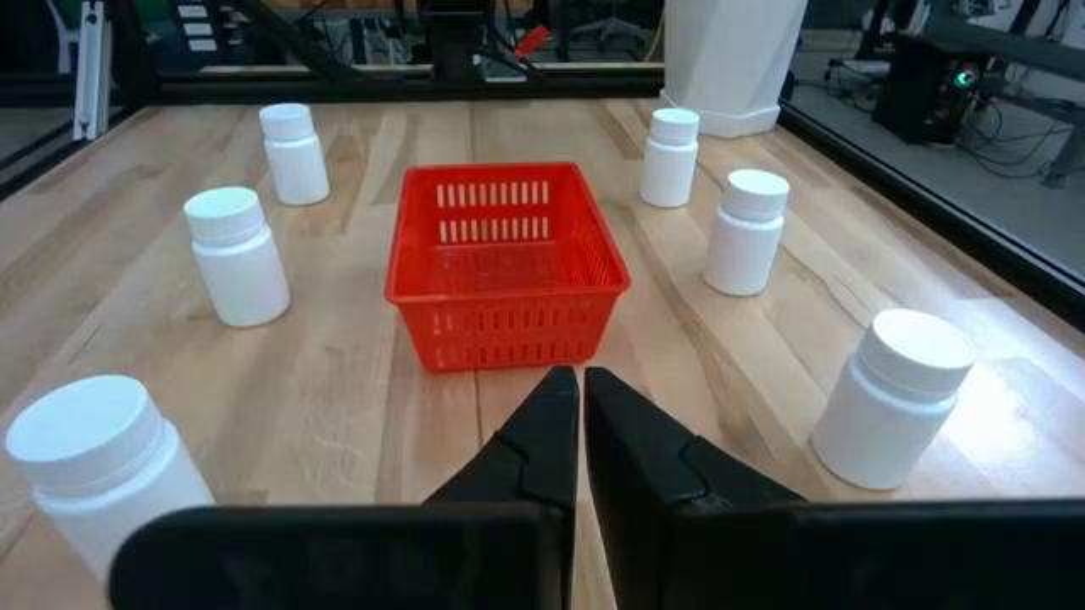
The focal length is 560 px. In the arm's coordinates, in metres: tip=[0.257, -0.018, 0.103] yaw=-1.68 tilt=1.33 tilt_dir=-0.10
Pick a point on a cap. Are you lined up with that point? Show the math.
Cap: at (224, 214)
Going straight down, the gripper lands: below the image
Error right in the image ~ -0.170 m
Error up in the image ~ 0.174 m
Image right, in the arm's axes = (cos(yaw), sin(yaw)) = (cos(-1.68), sin(-1.68)) = (-0.109, -0.994)
Image up, in the arm's axes = (-sin(yaw), cos(yaw)) = (0.994, -0.109)
Move = error right * image right + error up * image up = -0.170 * (-0.109, -0.994) + 0.174 * (0.994, -0.109) = (0.191, 0.150) m
Target = tip + move = (0.257, -0.018) + (0.191, 0.150) = (0.448, 0.132) m
Distance to move = sqrt(0.191**2 + 0.150**2) = 0.243 m
Lined up (within 0.02 m)? 0.243 >= 0.02, so no
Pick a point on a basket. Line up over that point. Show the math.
Basket: at (506, 268)
Going straight down, the gripper lands: below the image
Error right in the image ~ -0.036 m
Error up in the image ~ 0.234 m
Image right, in the arm's axes = (cos(yaw), sin(yaw)) = (cos(-1.68), sin(-1.68)) = (-0.109, -0.994)
Image up, in the arm's axes = (-sin(yaw), cos(yaw)) = (0.994, -0.109)
Move = error right * image right + error up * image up = -0.036 * (-0.109, -0.994) + 0.234 * (0.994, -0.109) = (0.237, 0.010) m
Target = tip + move = (0.257, -0.018) + (0.237, 0.010) = (0.494, -0.008) m
Distance to move = sqrt(0.237**2 + 0.010**2) = 0.237 m
Lined up before the move (within 0.02 m)? 0.237 >= 0.02, so no
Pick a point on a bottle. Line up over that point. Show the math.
Bottle: at (234, 251)
Going straight down, the gripper lands: below the image
Error right in the image ~ -0.171 m
Error up in the image ~ 0.171 m
Image right, in the arm's axes = (cos(yaw), sin(yaw)) = (cos(-1.68), sin(-1.68)) = (-0.109, -0.994)
Image up, in the arm's axes = (-sin(yaw), cos(yaw)) = (0.994, -0.109)
Move = error right * image right + error up * image up = -0.171 * (-0.109, -0.994) + 0.171 * (0.994, -0.109) = (0.189, 0.151) m
Target = tip + move = (0.257, -0.018) + (0.189, 0.151) = (0.446, 0.133) m
Distance to move = sqrt(0.189**2 + 0.151**2) = 0.242 m
Lined up before the move (within 0.02 m)? 0.242 >= 0.02, so no
